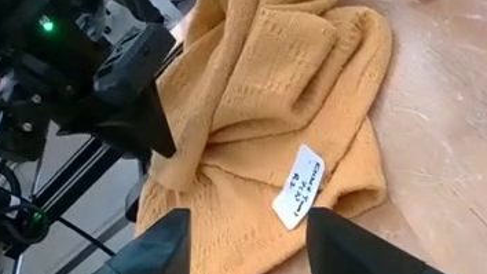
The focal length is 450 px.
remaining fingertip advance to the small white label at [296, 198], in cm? 15.3 centimeters
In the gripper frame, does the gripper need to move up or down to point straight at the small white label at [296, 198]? Down
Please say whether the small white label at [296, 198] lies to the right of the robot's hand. Yes
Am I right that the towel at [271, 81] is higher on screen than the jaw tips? Yes
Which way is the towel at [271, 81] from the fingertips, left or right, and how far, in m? 0.033 meters to the right
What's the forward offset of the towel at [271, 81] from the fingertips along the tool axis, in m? 0.216 meters
